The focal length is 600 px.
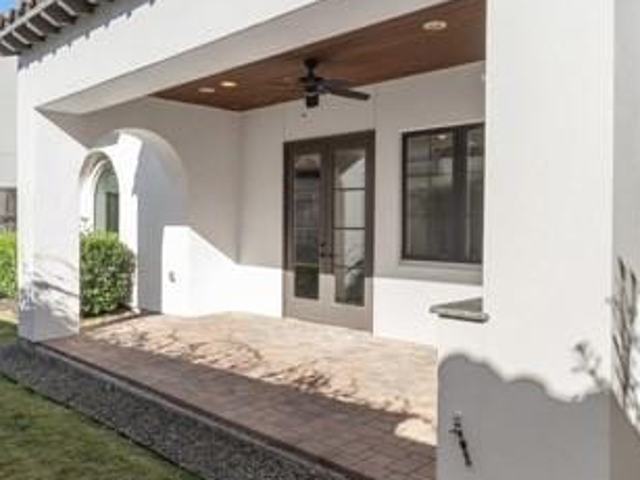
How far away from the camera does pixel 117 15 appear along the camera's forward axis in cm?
664

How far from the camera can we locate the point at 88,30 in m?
7.20

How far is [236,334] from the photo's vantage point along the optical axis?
9399 mm

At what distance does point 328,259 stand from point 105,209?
625 cm

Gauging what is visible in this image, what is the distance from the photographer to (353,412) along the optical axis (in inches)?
226

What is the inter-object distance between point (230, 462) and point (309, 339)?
4334mm

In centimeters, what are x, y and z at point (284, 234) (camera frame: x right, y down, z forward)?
(-64, -9, 1067)

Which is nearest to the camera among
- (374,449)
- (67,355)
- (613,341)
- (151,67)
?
(613,341)

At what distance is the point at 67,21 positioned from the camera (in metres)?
7.53

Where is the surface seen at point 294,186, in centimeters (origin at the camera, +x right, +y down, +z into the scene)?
(-45, -93, 1056)

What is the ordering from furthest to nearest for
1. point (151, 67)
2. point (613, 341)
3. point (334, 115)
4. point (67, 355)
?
point (334, 115) → point (67, 355) → point (151, 67) → point (613, 341)

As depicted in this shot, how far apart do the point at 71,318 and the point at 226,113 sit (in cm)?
452

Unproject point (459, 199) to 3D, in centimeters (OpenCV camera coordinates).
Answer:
(190, -55, 830)

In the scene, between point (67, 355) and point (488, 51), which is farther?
point (67, 355)

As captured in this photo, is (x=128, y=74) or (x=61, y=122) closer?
(x=128, y=74)

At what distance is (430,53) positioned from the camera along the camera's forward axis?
7425 millimetres

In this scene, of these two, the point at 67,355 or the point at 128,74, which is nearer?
the point at 128,74

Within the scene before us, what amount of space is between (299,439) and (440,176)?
4719mm

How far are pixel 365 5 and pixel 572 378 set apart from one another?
290 centimetres

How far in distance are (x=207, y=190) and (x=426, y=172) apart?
164 inches

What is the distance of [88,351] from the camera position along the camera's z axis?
807 centimetres

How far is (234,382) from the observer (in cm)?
673

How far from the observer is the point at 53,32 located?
7.91 metres
